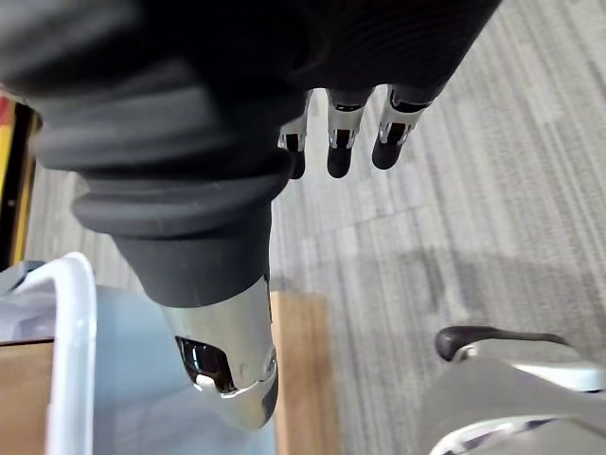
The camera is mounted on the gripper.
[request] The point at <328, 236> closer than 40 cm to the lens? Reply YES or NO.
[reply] NO.
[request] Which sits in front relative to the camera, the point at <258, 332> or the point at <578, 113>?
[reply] point at <258, 332>
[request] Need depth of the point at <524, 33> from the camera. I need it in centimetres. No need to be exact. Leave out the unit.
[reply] 57
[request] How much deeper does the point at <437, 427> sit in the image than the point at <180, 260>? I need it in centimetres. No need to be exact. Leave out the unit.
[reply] 13
